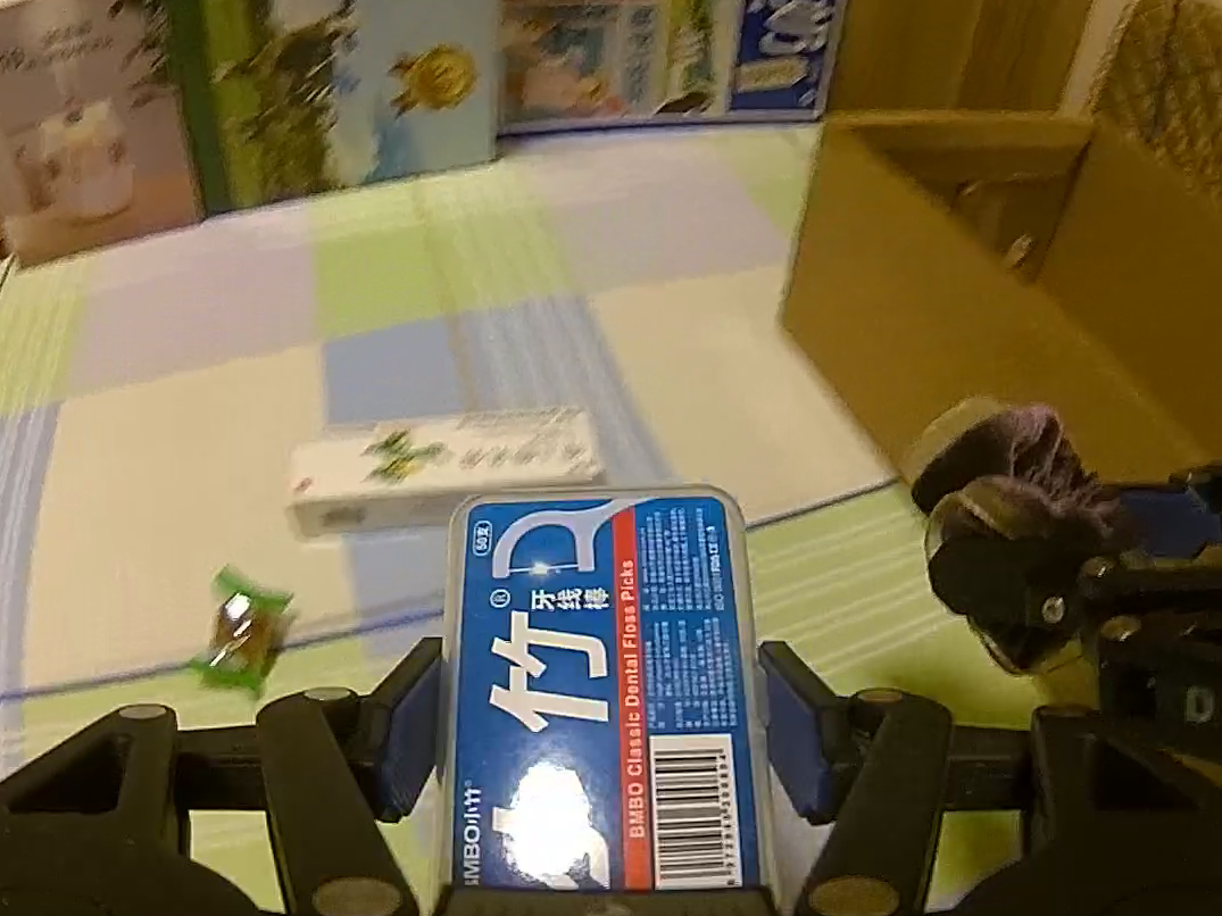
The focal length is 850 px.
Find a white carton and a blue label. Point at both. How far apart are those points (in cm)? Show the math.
White carton: pixel (404, 472), depth ≈ 33.3 cm
Blue label: pixel (600, 749), depth ≈ 12.6 cm
Difference across the image ≈ 8.9 cm
Depth difference = 33.3 - 12.6 = 20.7 cm
Total distance = sqrt(difference across the image^2 + depth difference^2) = sqrt(8.9^2 + 20.7^2) = 22.5 cm
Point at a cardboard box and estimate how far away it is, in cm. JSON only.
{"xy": [1036, 302], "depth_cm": 27.0}
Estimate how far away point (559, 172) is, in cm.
56.4
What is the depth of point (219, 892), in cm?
5.7
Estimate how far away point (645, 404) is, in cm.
41.1
